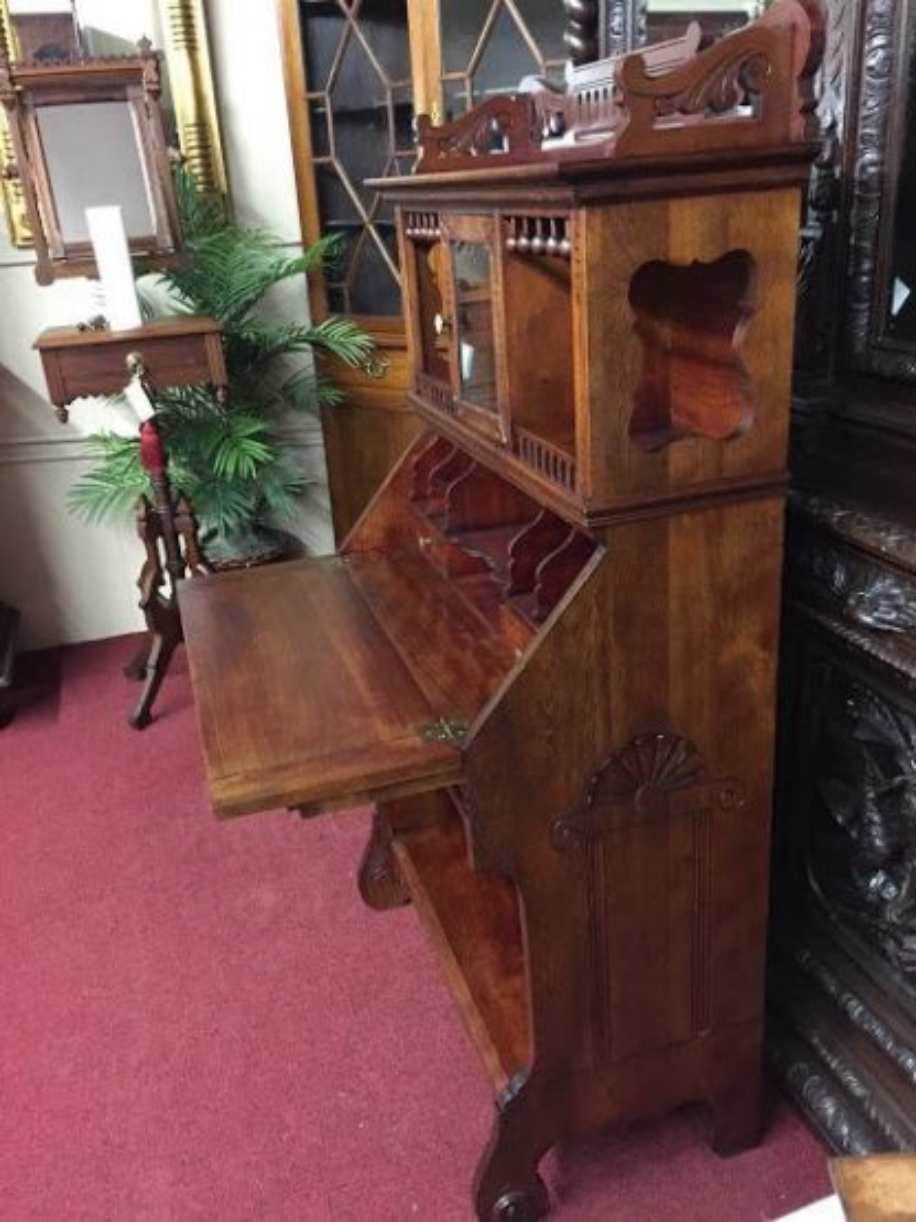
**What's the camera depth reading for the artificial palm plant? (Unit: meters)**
4.06 meters

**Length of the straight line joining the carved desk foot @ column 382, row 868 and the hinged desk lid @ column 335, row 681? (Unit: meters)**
0.75 meters

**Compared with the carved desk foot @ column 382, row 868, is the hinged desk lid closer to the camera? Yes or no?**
yes

